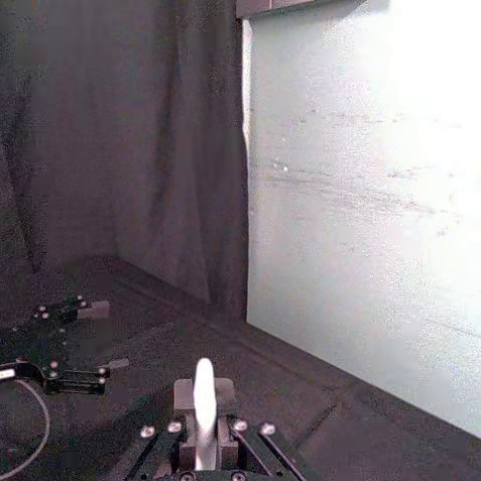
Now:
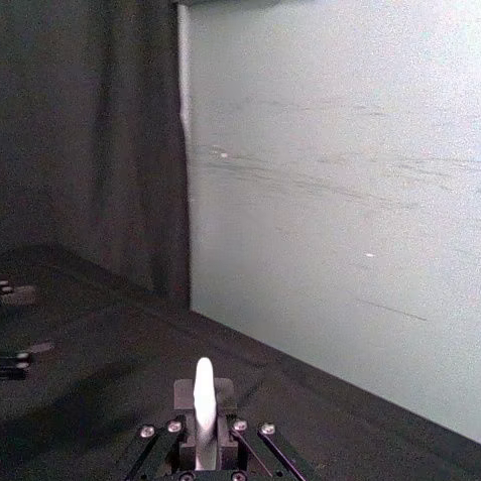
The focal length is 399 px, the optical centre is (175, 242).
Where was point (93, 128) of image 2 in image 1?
[155, 141]
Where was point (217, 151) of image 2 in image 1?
[278, 165]
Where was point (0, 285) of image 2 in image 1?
[77, 300]
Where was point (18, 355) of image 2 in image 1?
[98, 370]
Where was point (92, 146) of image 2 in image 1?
[153, 159]
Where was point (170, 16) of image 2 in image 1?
[235, 30]
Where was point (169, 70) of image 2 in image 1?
[231, 83]
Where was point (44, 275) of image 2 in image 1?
[108, 286]
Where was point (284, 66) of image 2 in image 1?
[353, 77]
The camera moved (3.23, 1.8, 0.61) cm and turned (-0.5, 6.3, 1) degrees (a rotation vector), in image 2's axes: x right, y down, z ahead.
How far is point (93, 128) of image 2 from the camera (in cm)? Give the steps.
In image 1: (155, 141)
Lens distortion: small
With the camera's turn undone = (155, 141) rotated by (0.5, -6.3, -1) degrees = (109, 137)
Shift in x = 109 - 93 = 16 px
Pixels from centre = 109 - 175 = -66 px
Depth = (focal length * move right - pixels from centre * move ahead) / shift = (399 * 3.23 - (-66) * 0.61) / 16 = (1288.77 - (-40.26)) / 16 = 1329.03 / 16 = 83.1 cm
